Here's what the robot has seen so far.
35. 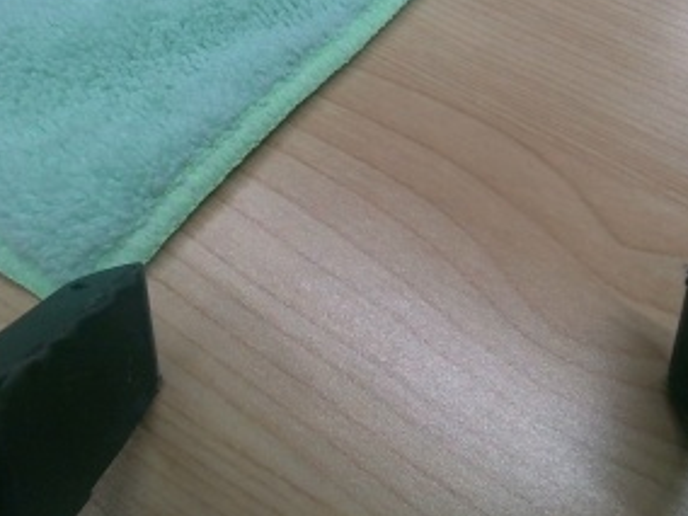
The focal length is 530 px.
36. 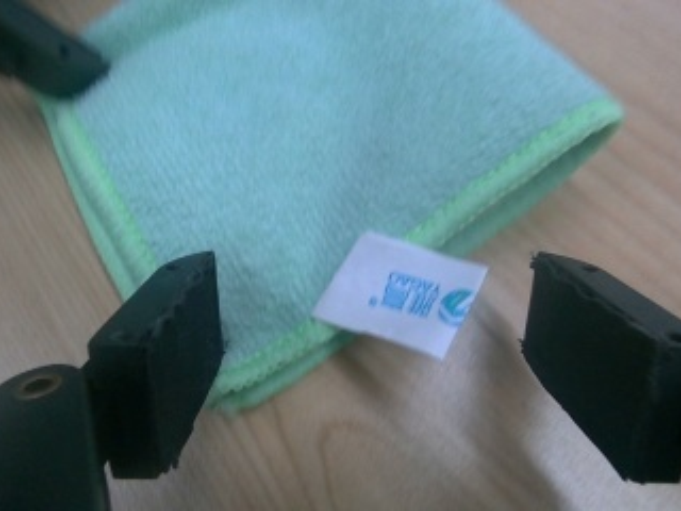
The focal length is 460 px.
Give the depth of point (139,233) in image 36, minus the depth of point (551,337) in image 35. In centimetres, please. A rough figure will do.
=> 3
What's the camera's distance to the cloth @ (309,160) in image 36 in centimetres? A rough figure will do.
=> 13
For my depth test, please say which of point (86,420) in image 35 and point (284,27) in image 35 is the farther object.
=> point (284,27) in image 35
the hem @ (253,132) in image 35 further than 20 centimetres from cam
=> No
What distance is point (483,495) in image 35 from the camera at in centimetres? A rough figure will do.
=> 9
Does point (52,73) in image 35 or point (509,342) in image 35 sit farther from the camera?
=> point (52,73) in image 35
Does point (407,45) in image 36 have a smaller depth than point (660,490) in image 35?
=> No
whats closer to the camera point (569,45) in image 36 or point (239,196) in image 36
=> point (239,196) in image 36
